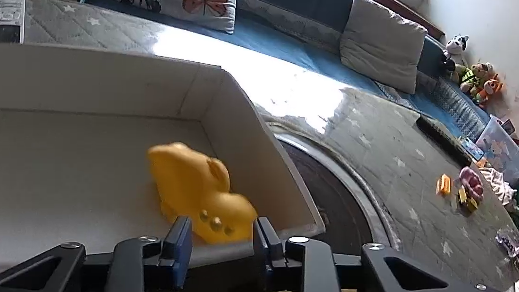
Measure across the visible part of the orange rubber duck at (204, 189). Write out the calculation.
Physical size ≈ 5.8 cm
Edge pixels: (166, 218), (228, 173)
Apparent size = √((228 - 166)² + (218 - 173)²) = 77 px
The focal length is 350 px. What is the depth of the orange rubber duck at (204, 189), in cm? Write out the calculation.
Distance from the camera = focal length · physical size / apparent size = 350 · 5.8 / 77 = 26.4 cm
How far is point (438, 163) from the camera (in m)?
0.573
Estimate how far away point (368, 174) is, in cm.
44.0
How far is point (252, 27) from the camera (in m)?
1.729
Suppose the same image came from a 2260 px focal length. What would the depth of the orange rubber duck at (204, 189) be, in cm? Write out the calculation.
Distance from the camera = focal length · physical size / apparent size = 2260 · 5.8 / 77 = 170.2 cm
